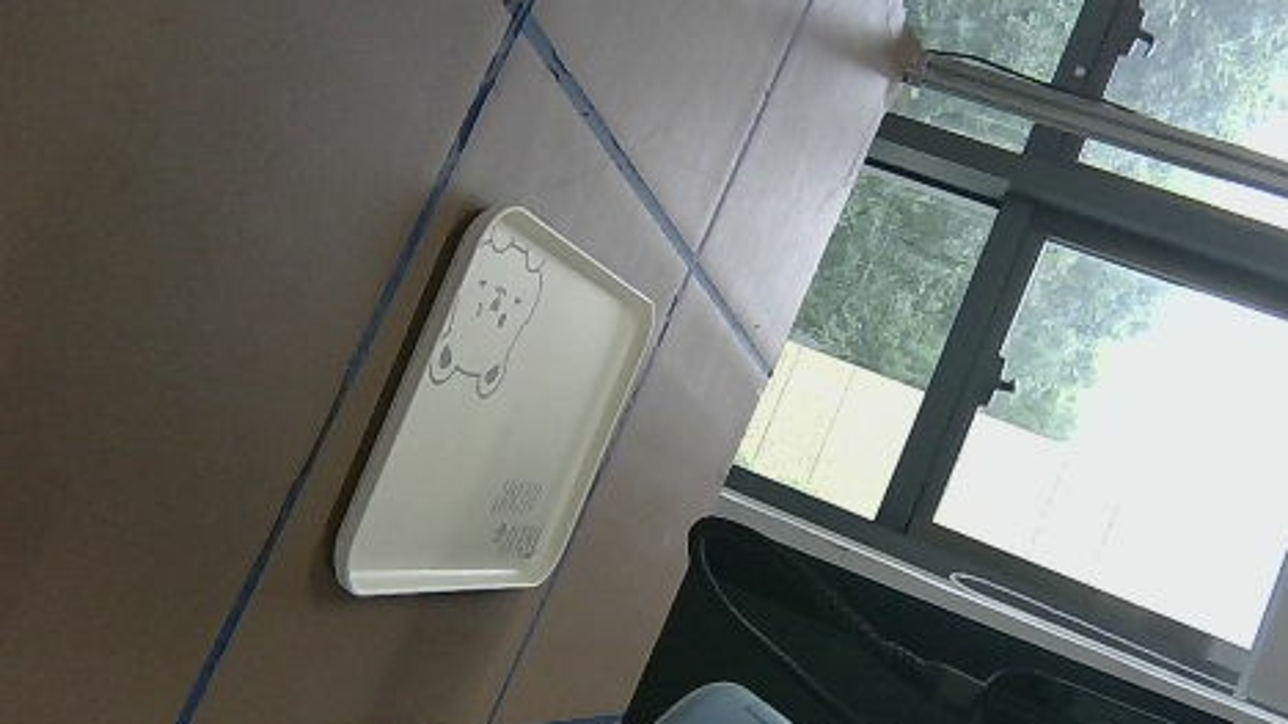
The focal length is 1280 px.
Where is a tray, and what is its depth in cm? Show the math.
Pixel: (535, 342)
Edge pixels: (430, 589), (574, 246)
Size in pixels = sqrt((574 - 430)^2 + (589 - 246)^2) = 372 px
Actual size: about 22.2 cm
Depth = focal length * actual size / size in pixels = 1280 * 22.2 / 372 = 76.4 cm
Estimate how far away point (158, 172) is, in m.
0.44
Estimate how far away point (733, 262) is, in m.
1.10
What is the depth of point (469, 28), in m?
0.59
